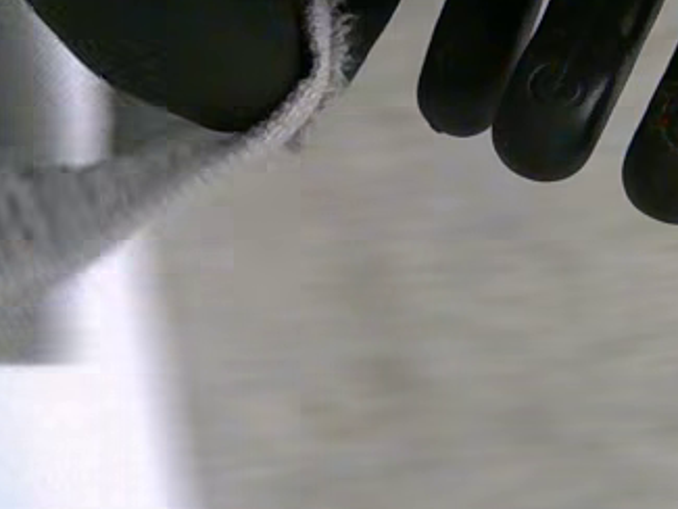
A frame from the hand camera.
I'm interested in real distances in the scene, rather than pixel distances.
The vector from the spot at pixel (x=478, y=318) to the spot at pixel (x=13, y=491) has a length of 29.5 cm.
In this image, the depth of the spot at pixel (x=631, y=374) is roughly 54.3 cm.
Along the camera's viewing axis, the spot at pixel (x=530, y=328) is 55.0 cm out.
